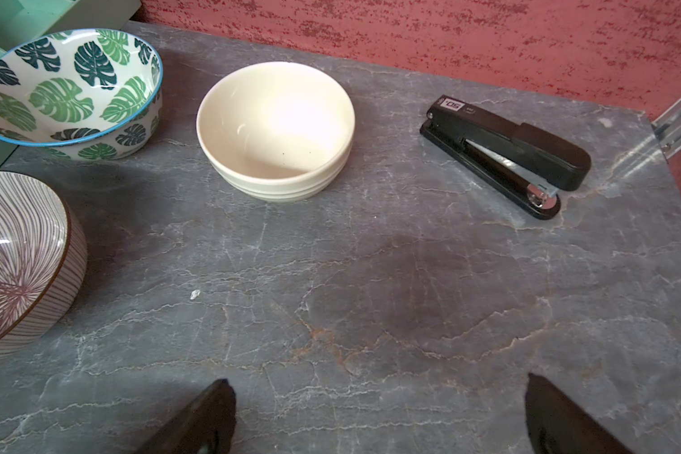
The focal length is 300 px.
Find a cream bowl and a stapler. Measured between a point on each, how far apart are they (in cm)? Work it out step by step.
Cream bowl: pixel (276, 118), depth ~ 27.1 cm
Stapler: pixel (525, 160), depth ~ 26.2 cm
Gap in the image plane ~ 22.1 cm
Depth gap = 27.1 - 26.2 = 0.9 cm
Total distance = sqrt(gap in the image plane**2 + depth gap**2) = sqrt(22.1**2 + 0.9**2) = 22.1 cm
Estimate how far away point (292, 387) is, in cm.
20.2
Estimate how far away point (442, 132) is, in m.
0.31
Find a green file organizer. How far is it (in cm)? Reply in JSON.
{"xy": [63, 5], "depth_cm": 29.2}
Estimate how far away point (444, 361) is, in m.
0.22
